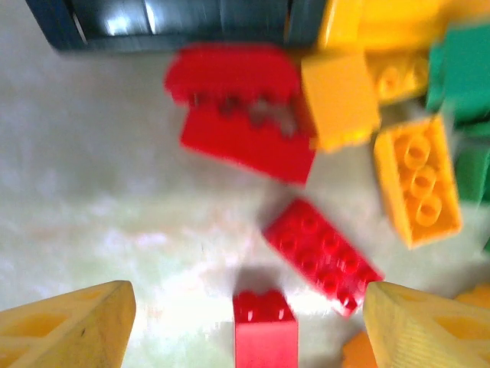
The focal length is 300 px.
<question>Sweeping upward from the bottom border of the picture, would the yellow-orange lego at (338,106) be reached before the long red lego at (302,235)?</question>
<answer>No</answer>
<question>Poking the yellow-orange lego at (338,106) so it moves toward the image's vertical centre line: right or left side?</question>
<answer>Right</answer>
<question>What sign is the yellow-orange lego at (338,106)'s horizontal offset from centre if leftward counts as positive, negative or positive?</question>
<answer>Negative</answer>
